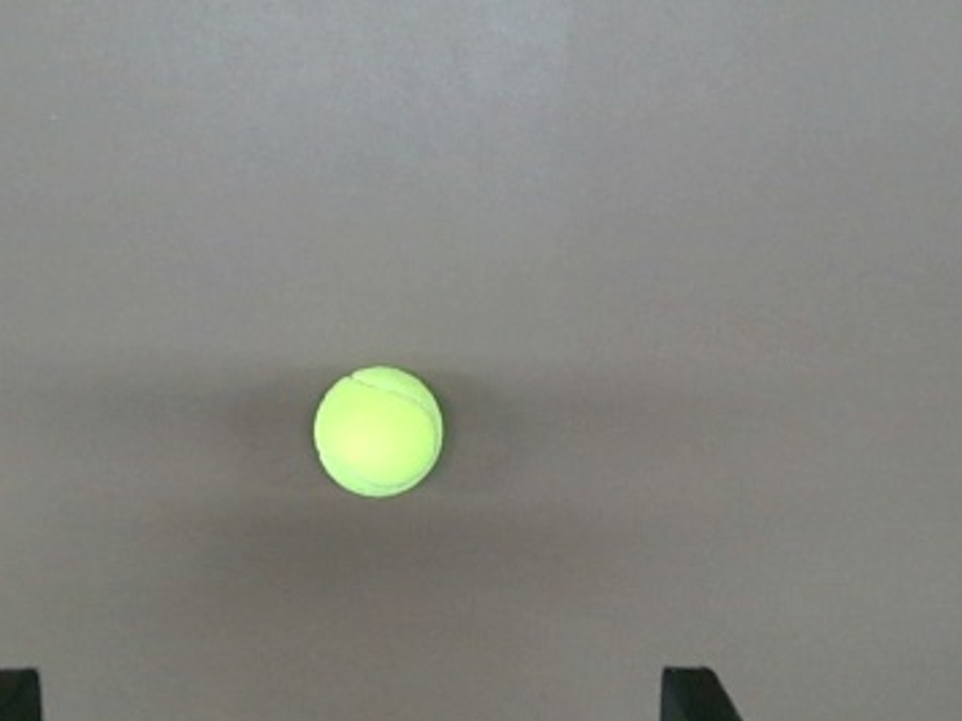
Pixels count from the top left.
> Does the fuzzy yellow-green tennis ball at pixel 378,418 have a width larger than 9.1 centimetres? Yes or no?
No
